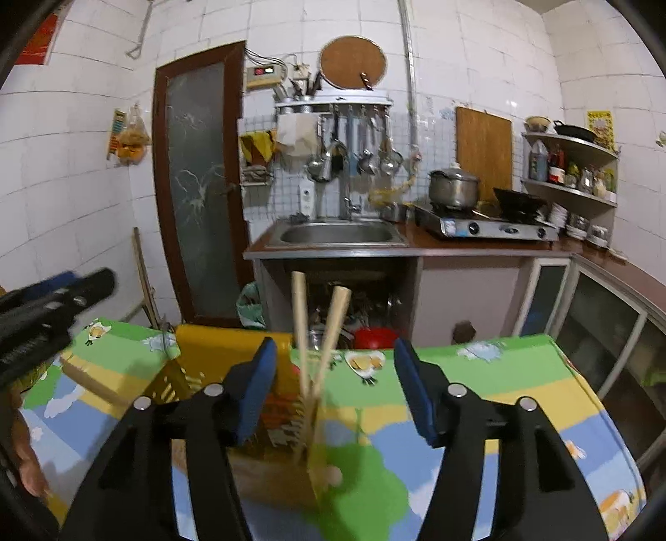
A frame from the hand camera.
Where along the depth axis is the spot at pixel <407, 356>, counting from the camera?
Options: 3.9 inches | 2.1 inches | 1.1 inches | 7.4 inches
Answer:
3.9 inches
Where along the depth axis is the spot at pixel <405, 115>, counting from the camera?
Options: 208.4 inches | 45.7 inches | 444.8 inches | 97.6 inches
Answer:
45.7 inches
Where along the depth axis is the spot at pixel <355, 452>, counting from the camera?
Options: 9.3 inches | 4.8 inches | 2.5 inches | 1.3 inches
Answer:
9.3 inches
Where along the depth axis is the spot at pixel <369, 433>, counting from the camera?
Options: 5.8 inches | 10.2 inches
Answer:
10.2 inches
Where along the depth axis is the spot at pixel <331, 273>, counting from the camera?
Options: 21.4 inches | 38.6 inches
Answer:
38.6 inches
Where along the depth axis is the spot at pixel <144, 251>, counting from the camera?
Options: 406.1 inches | 57.0 inches | 109.7 inches | 211.0 inches
Answer:
57.0 inches
For this image, is the spot at pixel <224, 99> less than 20 inches away from the camera?
Options: No | Yes
Answer:
No
what's the real distance the spot at pixel <224, 99> to the spot at pixel <369, 433>
Options: 116.2 inches | 215.8 inches | 400.5 inches | 62.6 inches
Answer:
62.6 inches
